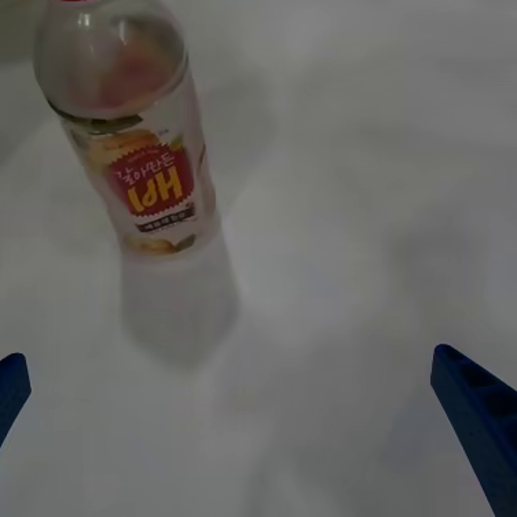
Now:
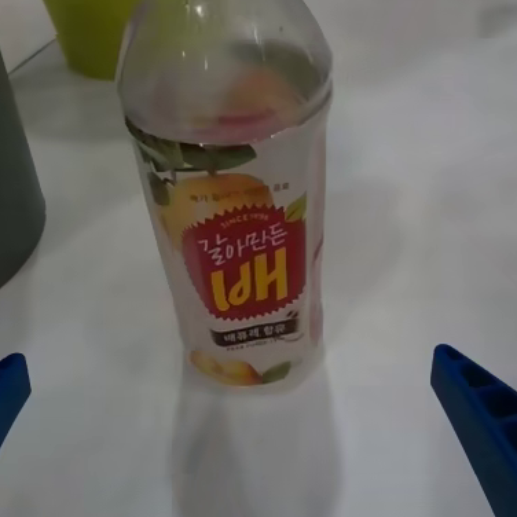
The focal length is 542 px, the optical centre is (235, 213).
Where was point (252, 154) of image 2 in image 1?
[139, 119]
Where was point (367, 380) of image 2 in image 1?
[251, 236]
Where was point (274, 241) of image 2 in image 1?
[166, 163]
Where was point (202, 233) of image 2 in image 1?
[116, 167]
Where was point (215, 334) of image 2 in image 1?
[138, 226]
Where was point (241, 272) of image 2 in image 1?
[148, 186]
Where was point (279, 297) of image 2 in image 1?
[177, 196]
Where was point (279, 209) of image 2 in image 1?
[165, 145]
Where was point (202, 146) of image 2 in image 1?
[106, 119]
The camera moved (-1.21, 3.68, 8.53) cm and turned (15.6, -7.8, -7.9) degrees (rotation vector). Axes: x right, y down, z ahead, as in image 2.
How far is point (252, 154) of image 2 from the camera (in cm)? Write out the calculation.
Same point in image 1: (139, 119)
Lens distortion: small
Without the rotation = (139, 119) rotated by (-15.6, 7.8, 7.9) degrees = (218, 261)
Disparity in y = 261 - 154 = 107 px
Pixels from centre = 261 - 213 = 48 px
Depth = (focal length * move down - pixels from centre * move ahead) / disparity = (542 * 3.68 - 48 * 8.53) / 107 = (1994.56 - 409.44) / 107 = 1585.12 / 107 = 14.8 cm
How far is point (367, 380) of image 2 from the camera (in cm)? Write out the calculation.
Same point in image 1: (251, 236)
Lens distortion: small
Without the rotation = (251, 236) rotated by (-15.6, 7.8, 7.9) degrees = (314, 398)
Disparity in x = 314 - 367 = -53 px
Pixels from centre = 314 - 235 = 79 px
Depth = (focal length * move right - pixels from centre * move ahead) / disparity = (542 * (-1.21) - 79 * 8.53) / (-53) = (-655.82 - 673.87) / (-53) = -1329.69 / (-53) = 25.1 cm
